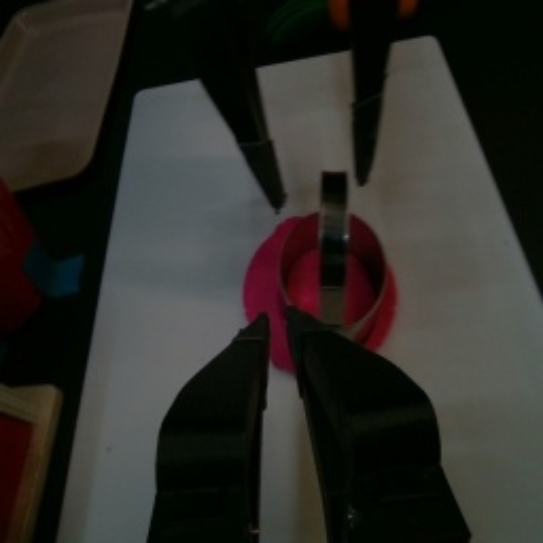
Question: How much distance separates the camera from pixel column 321, row 155?
Answer: 0.260 m

Question: Which is more close to camera, pixel column 465, row 96 or pixel column 11, row 298?
Answer: pixel column 11, row 298

Question: What's the camera's distance to pixel column 520, row 298?
Answer: 0.199 m

Question: Estimate how far from the lens pixel column 285, row 495 is.
Answer: 0.172 m

Question: is pixel column 469, row 261 closer than 0.4 m to the camera
Write 1 for yes and 0 for no.
Answer: 1

Question: i need the depth for pixel column 141, row 348
Answer: 0.214 m

